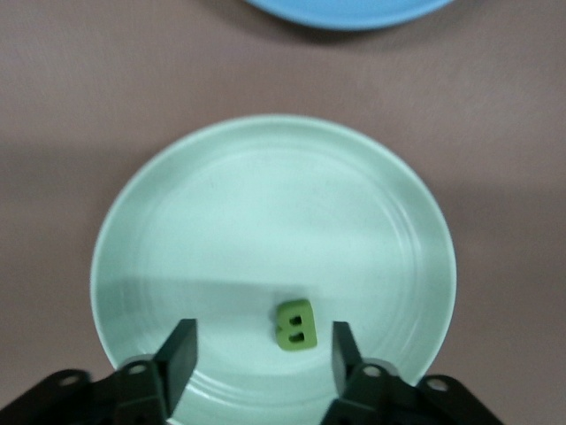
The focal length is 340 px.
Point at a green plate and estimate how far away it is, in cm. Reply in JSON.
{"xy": [263, 212], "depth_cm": 19.2}
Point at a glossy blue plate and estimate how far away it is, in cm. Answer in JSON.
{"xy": [345, 15], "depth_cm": 15.8}
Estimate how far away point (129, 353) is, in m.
0.191
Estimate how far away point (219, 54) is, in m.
0.176
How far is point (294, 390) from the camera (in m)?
0.220
